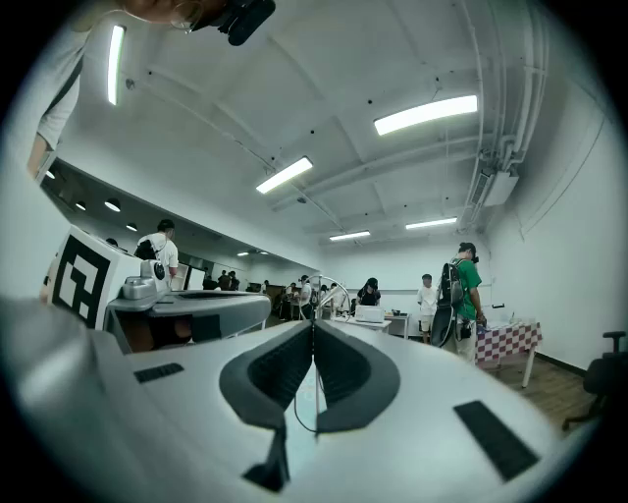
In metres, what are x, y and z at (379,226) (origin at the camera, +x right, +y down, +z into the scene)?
(1.858, -0.645, 3.973)

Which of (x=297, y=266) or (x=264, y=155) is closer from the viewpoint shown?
(x=264, y=155)

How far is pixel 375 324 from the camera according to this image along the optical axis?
6.277 ft

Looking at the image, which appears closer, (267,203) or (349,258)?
(267,203)

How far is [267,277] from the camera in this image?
16.576 feet

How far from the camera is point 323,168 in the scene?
289.0 cm

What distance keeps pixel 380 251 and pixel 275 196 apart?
3.470 m

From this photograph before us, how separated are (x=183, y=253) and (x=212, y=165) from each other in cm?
302.8

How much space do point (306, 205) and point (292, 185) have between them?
134.2cm

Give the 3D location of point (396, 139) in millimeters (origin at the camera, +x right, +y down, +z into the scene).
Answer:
(1405, -1856, 1972)

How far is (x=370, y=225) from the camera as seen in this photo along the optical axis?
3.972 meters

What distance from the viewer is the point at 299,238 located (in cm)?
478.7

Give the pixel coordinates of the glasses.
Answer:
[334,286]

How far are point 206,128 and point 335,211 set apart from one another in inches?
140.63

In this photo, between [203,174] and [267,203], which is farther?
[267,203]

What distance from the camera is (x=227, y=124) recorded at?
2.053 meters

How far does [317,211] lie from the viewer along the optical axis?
4.071 metres

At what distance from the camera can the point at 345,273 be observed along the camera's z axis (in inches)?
192.35
